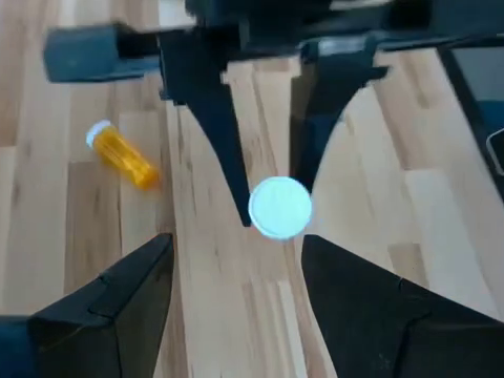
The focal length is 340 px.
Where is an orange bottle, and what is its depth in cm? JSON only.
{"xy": [104, 140], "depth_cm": 28.0}
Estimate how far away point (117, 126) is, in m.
0.31
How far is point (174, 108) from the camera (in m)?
0.32
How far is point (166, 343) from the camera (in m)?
0.25
